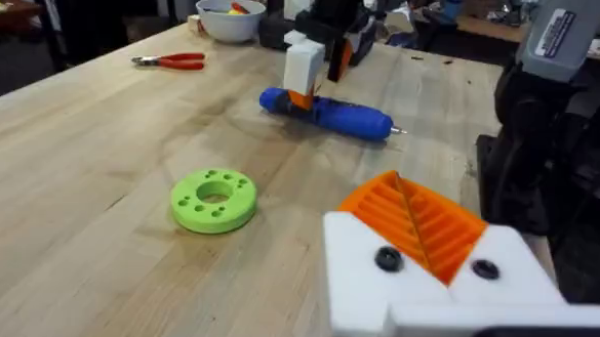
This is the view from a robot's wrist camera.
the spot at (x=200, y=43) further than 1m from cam Nope.
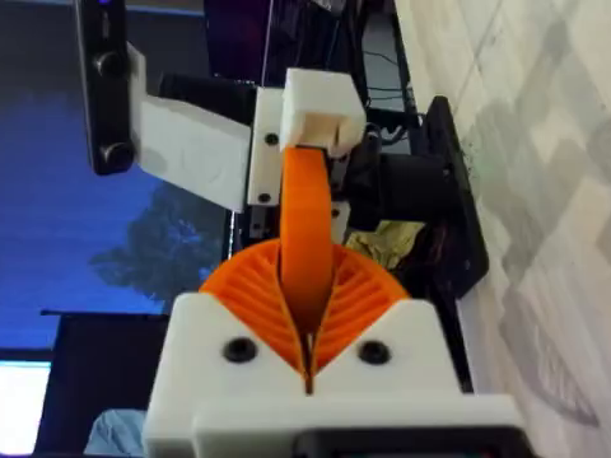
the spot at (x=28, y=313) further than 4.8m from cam Nope.
